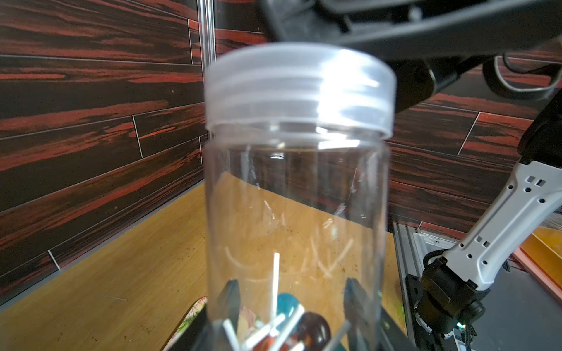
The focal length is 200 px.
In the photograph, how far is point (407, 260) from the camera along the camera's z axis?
543mm

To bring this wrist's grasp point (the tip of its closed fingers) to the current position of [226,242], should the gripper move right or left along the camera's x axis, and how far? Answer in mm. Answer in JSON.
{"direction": "left", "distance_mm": 19}

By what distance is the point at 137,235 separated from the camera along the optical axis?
0.504 meters

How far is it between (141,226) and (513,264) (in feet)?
3.514

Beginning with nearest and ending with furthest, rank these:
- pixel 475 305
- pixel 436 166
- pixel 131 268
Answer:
1. pixel 475 305
2. pixel 131 268
3. pixel 436 166

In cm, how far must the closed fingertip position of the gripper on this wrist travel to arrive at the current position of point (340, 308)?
4.4

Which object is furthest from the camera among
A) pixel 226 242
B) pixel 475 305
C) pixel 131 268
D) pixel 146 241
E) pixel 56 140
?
pixel 146 241

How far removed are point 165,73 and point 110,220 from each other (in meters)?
0.394

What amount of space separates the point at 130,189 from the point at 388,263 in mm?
718

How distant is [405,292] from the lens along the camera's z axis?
460 mm

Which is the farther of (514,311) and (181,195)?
(181,195)

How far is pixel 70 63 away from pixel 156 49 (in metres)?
0.196

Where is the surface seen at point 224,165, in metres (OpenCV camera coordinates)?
(-0.019, -0.003, 0.059)

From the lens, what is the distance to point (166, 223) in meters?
0.552

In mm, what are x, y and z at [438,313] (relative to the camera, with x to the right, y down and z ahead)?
(281, 236, 366)

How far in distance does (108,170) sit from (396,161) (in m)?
0.764

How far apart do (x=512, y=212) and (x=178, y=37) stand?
824mm

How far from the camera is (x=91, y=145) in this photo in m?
0.425

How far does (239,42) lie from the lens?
2.045 feet

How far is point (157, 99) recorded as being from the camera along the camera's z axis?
0.546 meters

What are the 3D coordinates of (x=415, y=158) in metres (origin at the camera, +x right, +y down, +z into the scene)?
(0.370, -0.054, 0.571)

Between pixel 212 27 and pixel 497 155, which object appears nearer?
pixel 497 155

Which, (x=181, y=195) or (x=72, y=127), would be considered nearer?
(x=72, y=127)

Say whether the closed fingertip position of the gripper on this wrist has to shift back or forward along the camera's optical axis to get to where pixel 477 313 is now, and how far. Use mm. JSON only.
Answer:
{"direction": "forward", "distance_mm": 223}

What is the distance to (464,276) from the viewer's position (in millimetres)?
321

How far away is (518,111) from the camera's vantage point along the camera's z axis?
0.467 meters

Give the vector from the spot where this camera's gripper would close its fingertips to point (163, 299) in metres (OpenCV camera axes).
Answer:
(-0.245, 0.174, 0.291)
